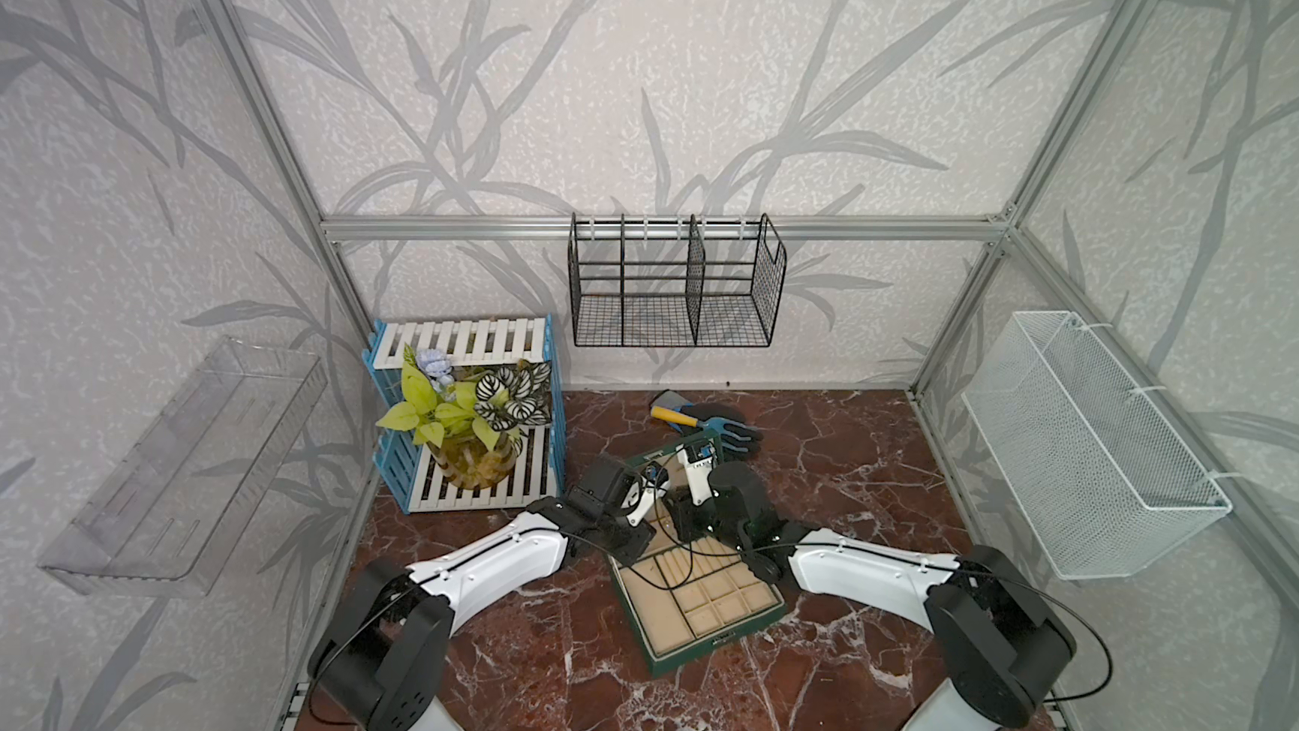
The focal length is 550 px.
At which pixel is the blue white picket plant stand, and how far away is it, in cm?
(410, 469), 105.8 cm
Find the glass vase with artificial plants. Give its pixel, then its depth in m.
(471, 422), 0.851 m
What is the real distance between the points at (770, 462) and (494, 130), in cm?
76.6
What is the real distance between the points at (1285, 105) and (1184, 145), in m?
0.104
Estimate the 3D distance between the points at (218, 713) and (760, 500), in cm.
78.7
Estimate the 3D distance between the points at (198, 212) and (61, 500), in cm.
39.7
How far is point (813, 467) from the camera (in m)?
1.100
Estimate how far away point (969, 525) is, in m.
1.053
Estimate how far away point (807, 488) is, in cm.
107.1
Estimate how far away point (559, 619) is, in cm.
89.9
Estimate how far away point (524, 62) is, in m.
0.789
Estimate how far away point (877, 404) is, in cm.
121.3
